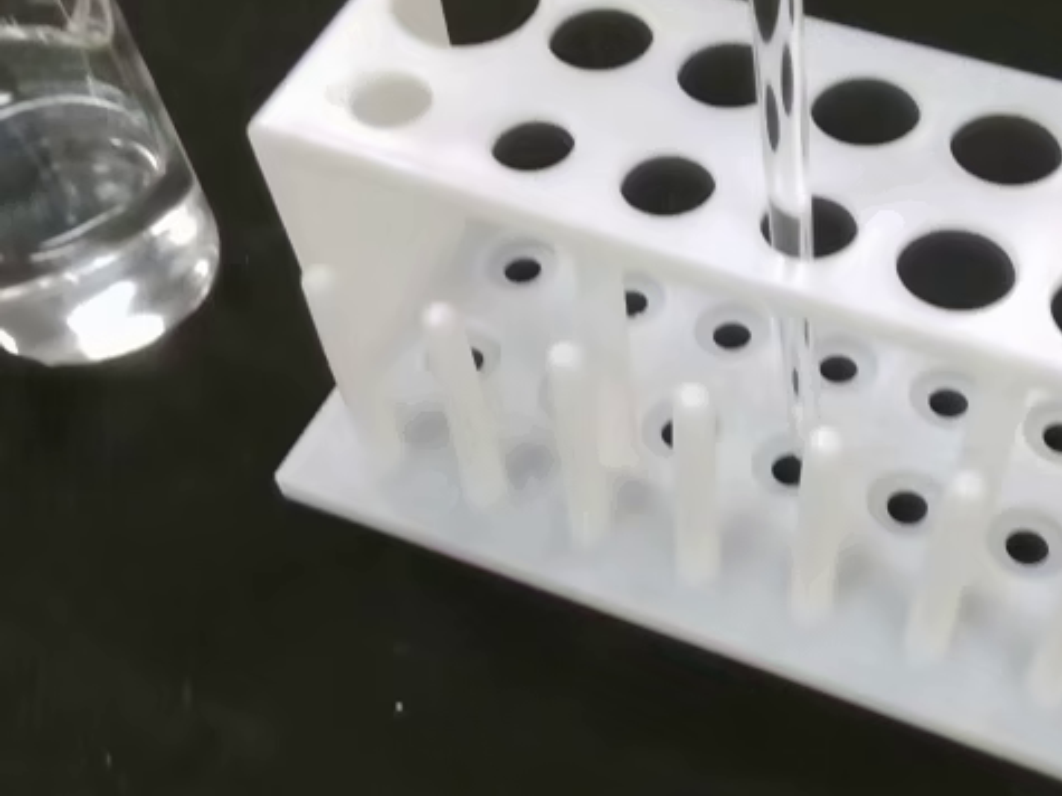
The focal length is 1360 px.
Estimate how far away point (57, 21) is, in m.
0.327
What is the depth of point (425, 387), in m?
0.323
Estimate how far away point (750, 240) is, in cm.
24.8
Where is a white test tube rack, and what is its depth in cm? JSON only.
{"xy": [338, 220], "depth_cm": 28.3}
